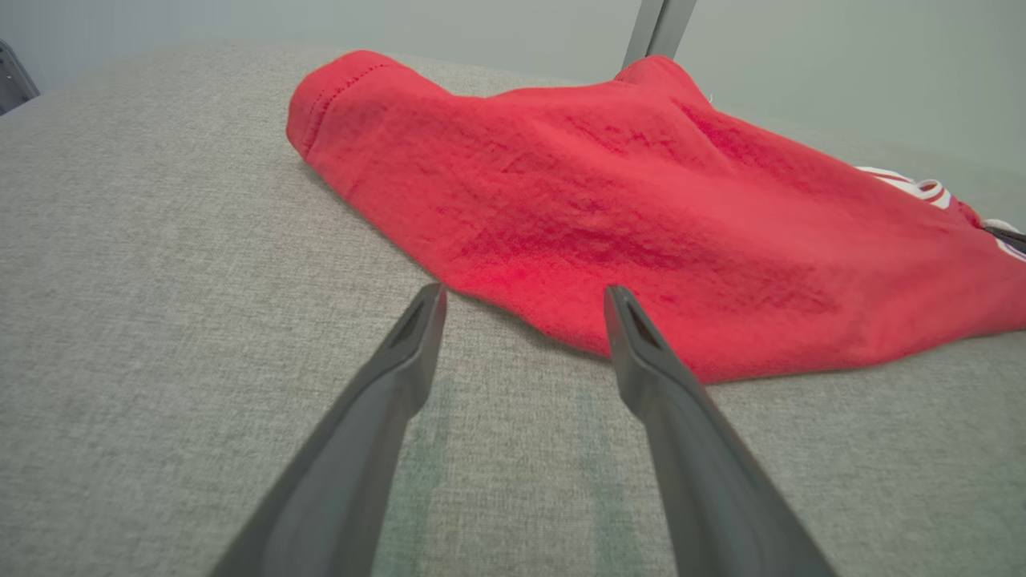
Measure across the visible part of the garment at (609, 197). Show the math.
True size ≈ 28.4 cm
Edges: (331, 63), (923, 349)
Size in the image = √((923 - 331)² + (349 - 63)²) = 657 px
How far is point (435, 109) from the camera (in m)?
0.146
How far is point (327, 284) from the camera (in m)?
0.147
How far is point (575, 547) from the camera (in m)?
0.106
